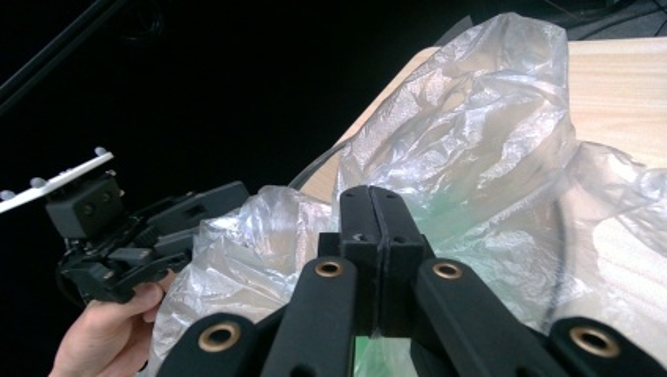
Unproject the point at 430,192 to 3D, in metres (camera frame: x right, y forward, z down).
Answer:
(0.045, 0.158, 0.002)

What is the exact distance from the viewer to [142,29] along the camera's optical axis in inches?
31.80

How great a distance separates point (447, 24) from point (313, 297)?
1509 mm

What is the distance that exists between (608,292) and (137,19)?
97.5cm

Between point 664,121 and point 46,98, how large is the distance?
1.020 meters

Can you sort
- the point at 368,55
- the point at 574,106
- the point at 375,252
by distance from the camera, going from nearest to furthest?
the point at 375,252
the point at 574,106
the point at 368,55

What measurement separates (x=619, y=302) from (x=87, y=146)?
100.2 centimetres

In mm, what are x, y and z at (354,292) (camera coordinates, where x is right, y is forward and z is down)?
(4, 65, 20)

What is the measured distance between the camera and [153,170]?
0.921 m

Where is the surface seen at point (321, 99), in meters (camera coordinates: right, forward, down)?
(-0.037, 1.120, -0.290)

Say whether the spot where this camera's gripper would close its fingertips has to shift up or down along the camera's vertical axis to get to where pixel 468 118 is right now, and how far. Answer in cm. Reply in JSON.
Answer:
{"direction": "up", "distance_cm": 4.1}

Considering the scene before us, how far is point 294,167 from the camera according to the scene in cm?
114.5

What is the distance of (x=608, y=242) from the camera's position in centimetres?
22.4

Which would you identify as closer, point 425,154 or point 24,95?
point 425,154

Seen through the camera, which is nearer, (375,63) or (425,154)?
(425,154)

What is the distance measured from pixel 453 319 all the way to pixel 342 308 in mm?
19

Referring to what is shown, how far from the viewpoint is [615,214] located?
229 millimetres

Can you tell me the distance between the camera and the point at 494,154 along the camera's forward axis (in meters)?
0.165

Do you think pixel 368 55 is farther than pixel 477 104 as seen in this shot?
Yes

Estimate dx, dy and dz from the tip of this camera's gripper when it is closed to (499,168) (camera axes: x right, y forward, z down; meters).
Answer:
(0.072, 0.053, -0.016)

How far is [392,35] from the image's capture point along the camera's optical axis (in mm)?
1190

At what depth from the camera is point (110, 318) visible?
0.795 ft

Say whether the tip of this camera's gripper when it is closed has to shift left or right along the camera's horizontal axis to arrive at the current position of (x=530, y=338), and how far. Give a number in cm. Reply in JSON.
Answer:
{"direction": "right", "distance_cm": 2.2}

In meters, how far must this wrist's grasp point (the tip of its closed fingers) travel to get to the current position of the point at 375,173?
0.055

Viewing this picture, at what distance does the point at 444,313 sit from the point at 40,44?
0.969 meters

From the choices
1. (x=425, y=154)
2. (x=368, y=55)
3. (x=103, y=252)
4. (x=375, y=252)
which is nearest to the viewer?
(x=375, y=252)

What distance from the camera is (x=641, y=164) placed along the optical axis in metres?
0.256
